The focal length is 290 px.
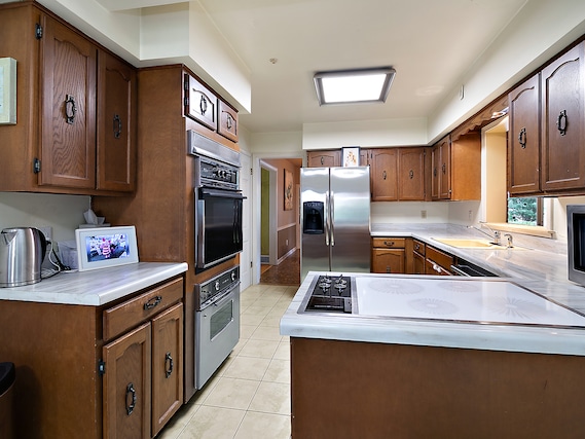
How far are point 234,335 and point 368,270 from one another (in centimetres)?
193

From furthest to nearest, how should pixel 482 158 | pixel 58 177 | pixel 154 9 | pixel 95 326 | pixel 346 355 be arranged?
1. pixel 482 158
2. pixel 154 9
3. pixel 58 177
4. pixel 95 326
5. pixel 346 355

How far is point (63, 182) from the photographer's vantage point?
57.2 inches

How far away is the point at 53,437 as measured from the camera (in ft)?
4.09

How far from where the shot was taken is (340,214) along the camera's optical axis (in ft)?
12.0

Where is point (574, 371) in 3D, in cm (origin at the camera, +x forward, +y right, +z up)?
(76, 77, -41)

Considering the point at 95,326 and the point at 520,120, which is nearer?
the point at 95,326

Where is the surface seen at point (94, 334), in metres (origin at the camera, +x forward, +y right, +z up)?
(1.19, -0.79, -0.46)

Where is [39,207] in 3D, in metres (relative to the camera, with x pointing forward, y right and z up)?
(1.67, -1.40, 0.07)

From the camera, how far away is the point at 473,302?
1.01 m

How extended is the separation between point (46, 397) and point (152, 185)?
113 centimetres

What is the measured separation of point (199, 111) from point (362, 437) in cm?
194

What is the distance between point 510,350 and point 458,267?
1.72 metres

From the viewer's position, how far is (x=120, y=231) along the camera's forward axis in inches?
70.3

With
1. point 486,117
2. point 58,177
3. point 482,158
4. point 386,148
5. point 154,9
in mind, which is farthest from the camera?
point 386,148

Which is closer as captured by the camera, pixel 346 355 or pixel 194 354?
pixel 346 355

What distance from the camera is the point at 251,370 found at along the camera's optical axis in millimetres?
2219

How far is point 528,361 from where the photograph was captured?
0.77 metres

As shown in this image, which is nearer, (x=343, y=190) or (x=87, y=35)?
(x=87, y=35)

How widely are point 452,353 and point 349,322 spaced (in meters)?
0.30

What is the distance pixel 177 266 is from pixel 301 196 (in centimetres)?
228

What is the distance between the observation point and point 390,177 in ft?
13.2

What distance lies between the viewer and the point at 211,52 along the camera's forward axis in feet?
6.36
